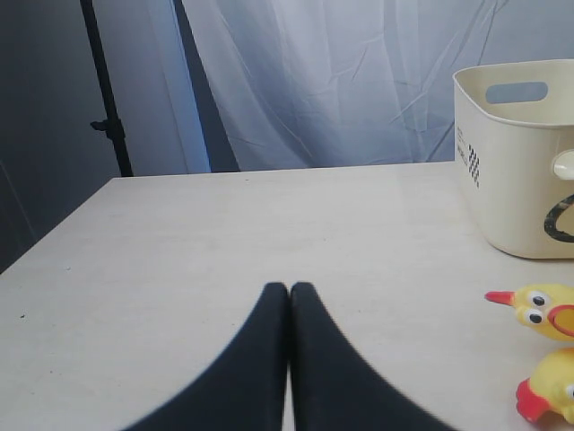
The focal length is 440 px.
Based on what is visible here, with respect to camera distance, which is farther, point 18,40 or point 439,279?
point 18,40

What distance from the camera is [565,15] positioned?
68.0 cm

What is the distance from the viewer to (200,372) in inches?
14.37

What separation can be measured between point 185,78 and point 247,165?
0.243m

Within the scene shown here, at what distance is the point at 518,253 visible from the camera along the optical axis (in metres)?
0.436

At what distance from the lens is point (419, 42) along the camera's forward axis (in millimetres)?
739

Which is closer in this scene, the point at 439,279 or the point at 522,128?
the point at 522,128

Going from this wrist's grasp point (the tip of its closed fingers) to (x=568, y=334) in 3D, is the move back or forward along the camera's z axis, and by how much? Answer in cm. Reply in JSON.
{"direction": "forward", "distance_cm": 16.1}

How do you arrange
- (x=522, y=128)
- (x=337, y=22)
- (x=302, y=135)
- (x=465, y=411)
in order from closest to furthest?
(x=465, y=411), (x=522, y=128), (x=337, y=22), (x=302, y=135)

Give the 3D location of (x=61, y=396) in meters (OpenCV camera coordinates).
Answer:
(-0.180, 0.161, 0.358)

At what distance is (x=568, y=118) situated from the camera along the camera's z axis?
21.98 inches

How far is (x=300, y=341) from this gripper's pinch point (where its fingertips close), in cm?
3.3

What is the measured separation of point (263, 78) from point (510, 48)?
0.440 m

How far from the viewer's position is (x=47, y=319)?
447 millimetres

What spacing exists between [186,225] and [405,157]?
0.464 metres

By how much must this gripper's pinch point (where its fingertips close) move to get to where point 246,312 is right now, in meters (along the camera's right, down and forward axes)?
(-0.039, 0.080, 0.305)

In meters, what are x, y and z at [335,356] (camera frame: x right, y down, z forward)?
(0.009, 0.029, 0.081)

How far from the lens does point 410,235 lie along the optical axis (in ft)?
1.667

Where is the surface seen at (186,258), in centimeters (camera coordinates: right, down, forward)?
(-11.6, 7.3, 51.8)

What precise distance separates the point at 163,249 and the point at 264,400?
499 mm

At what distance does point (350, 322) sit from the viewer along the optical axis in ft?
1.298

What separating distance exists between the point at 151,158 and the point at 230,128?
28.3 cm

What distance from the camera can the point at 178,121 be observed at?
1089 millimetres

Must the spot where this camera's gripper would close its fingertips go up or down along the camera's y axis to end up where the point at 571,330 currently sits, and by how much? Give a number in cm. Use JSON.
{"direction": "down", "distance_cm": 5.3}

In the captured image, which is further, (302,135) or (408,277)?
(302,135)

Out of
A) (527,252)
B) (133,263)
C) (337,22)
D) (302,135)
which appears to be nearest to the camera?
(527,252)

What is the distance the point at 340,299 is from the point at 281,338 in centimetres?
34.9
